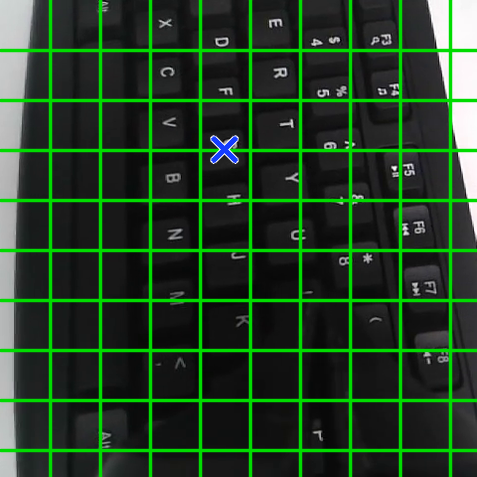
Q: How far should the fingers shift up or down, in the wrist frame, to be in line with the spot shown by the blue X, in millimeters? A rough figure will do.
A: up: 39
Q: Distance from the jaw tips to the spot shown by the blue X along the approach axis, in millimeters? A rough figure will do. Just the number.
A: 57
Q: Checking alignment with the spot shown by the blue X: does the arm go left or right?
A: left
